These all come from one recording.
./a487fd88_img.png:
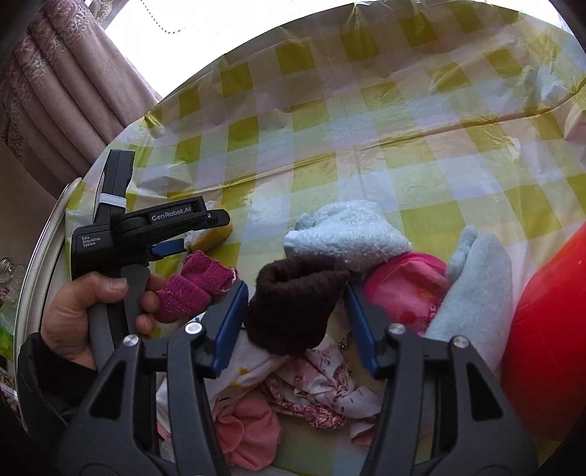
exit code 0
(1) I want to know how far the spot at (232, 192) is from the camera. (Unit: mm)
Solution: ~310 mm
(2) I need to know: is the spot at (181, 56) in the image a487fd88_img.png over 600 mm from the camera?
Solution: no
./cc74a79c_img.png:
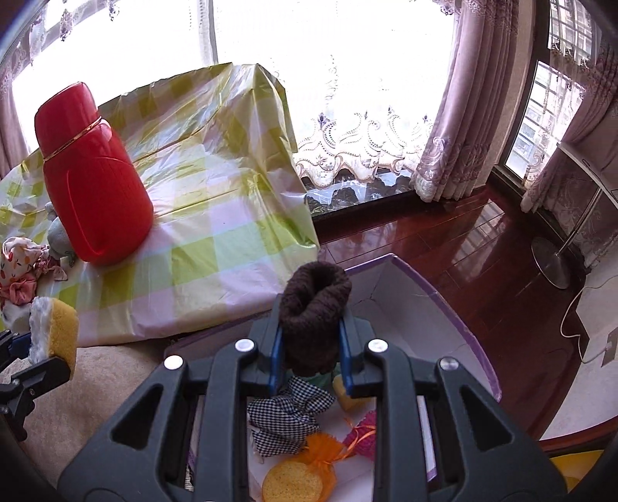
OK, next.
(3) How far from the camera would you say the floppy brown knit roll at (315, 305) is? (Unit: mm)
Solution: ~98 mm
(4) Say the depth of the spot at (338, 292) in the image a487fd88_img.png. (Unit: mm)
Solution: ~105 mm
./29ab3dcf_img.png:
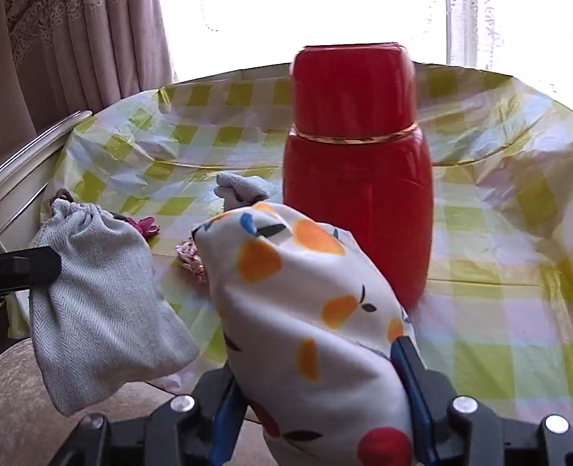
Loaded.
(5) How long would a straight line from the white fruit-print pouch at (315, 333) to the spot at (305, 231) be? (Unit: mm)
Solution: ~32 mm
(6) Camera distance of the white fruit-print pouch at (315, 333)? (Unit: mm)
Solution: ~82 mm
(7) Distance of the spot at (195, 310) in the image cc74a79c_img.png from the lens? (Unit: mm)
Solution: ~207 mm
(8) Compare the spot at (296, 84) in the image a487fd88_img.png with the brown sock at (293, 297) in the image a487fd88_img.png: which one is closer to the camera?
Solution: the brown sock at (293, 297) in the image a487fd88_img.png
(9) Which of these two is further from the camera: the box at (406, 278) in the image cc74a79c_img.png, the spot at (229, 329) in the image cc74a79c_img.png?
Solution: the box at (406, 278) in the image cc74a79c_img.png
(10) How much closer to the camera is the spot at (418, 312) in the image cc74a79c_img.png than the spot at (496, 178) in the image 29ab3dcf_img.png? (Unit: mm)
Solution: 105 mm
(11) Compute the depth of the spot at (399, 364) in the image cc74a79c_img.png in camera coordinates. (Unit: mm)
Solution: ~69 mm
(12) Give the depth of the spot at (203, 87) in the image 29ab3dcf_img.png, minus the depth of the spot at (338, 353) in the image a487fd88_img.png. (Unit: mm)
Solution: 586 mm
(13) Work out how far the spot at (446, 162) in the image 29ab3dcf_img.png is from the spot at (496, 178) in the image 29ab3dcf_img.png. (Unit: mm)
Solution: ~98 mm
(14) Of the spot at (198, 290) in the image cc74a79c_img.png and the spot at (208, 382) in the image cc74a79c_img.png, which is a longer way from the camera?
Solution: the spot at (198, 290) in the image cc74a79c_img.png
